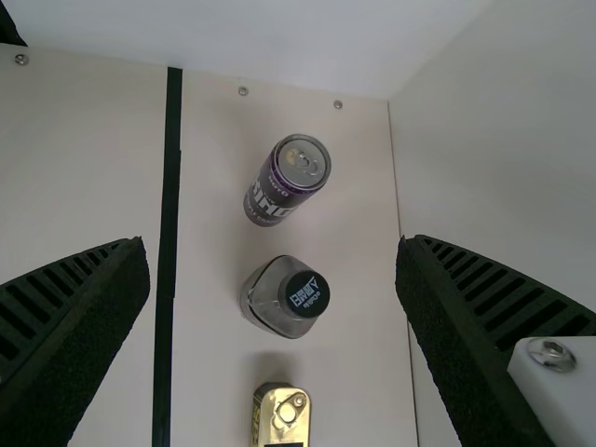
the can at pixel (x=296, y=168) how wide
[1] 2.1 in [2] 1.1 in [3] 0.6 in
[1] 2.1 in
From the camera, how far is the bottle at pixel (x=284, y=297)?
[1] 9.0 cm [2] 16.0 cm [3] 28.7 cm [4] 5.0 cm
[3] 28.7 cm
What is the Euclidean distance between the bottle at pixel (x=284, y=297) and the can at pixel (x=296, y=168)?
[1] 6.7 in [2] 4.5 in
[2] 4.5 in
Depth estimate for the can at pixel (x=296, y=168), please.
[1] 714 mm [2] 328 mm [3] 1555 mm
[2] 328 mm
